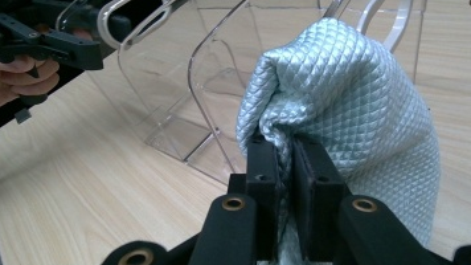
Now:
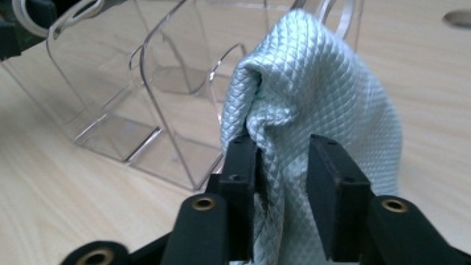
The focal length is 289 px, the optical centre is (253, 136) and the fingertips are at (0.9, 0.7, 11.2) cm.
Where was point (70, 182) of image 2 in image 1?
[136, 181]
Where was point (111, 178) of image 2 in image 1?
[172, 177]
